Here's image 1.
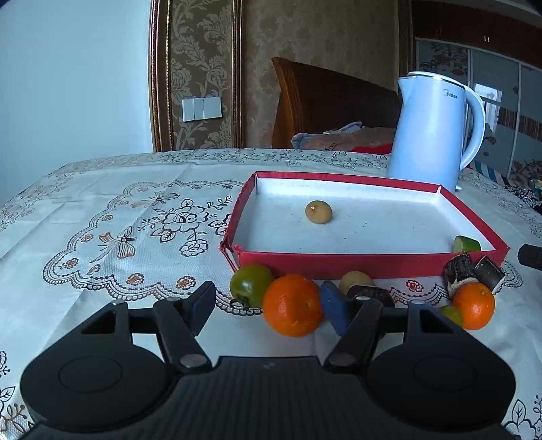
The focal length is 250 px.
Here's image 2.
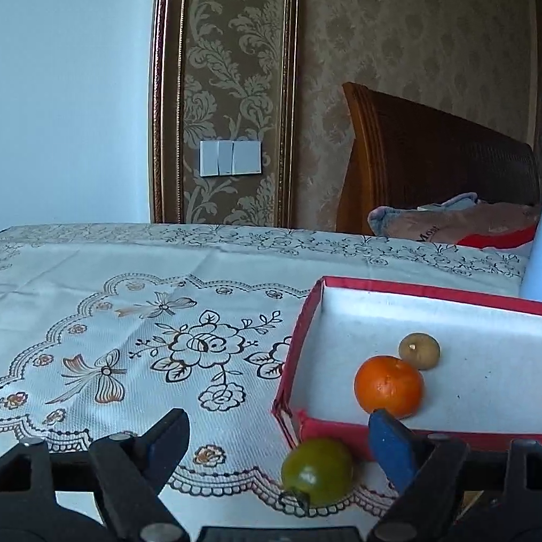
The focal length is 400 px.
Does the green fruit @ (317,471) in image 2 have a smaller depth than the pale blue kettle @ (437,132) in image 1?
Yes

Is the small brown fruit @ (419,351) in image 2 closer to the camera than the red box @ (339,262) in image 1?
No

